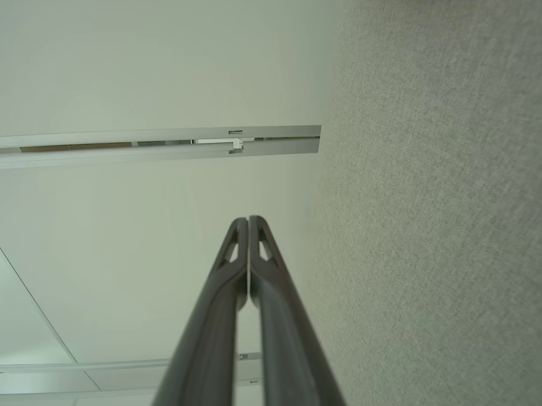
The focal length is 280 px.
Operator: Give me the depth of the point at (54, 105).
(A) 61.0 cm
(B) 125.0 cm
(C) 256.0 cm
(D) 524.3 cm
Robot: A
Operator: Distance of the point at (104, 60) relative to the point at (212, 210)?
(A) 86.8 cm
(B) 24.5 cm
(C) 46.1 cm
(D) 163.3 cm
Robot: C
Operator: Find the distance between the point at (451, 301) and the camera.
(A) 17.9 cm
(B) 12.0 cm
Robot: A
